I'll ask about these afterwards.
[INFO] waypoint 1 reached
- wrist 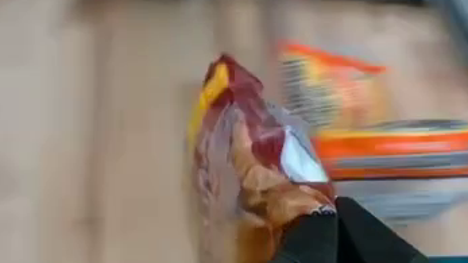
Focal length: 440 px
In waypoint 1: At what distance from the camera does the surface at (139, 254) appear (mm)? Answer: 304 millimetres
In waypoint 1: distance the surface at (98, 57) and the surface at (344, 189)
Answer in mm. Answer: 248 millimetres
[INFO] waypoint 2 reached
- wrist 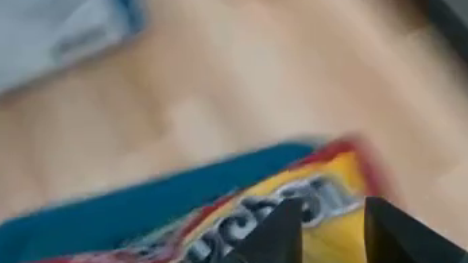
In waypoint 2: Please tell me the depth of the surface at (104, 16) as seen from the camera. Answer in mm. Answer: 212 millimetres
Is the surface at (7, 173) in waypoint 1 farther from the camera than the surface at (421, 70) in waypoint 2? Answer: yes
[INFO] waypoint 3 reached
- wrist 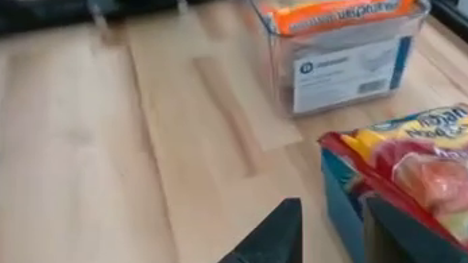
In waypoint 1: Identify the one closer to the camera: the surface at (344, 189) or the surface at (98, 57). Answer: the surface at (344, 189)
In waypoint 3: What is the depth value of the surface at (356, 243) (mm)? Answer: 291 millimetres
